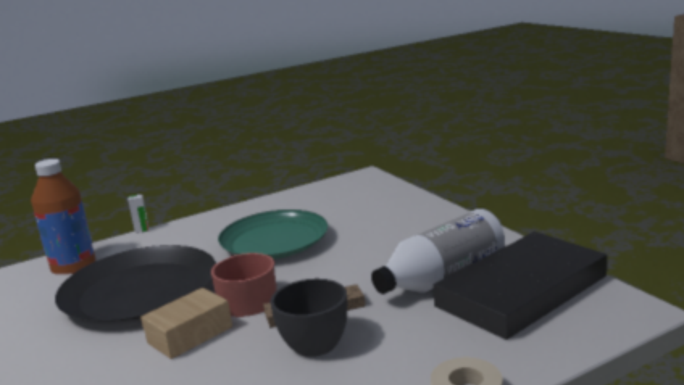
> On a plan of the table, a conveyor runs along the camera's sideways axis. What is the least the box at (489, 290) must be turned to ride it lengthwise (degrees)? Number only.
39
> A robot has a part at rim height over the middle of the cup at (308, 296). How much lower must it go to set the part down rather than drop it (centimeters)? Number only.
5.5
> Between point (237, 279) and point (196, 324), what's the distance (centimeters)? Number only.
12.1
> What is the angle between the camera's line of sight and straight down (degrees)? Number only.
69
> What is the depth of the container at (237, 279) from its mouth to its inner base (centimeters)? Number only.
4.3
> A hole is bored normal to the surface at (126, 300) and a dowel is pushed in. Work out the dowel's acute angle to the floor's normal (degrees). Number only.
0
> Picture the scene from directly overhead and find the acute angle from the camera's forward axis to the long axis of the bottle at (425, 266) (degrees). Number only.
56
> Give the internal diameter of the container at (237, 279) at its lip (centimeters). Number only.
6.9
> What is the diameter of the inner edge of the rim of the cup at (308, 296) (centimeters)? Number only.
7.3
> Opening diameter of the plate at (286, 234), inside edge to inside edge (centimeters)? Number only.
15.2
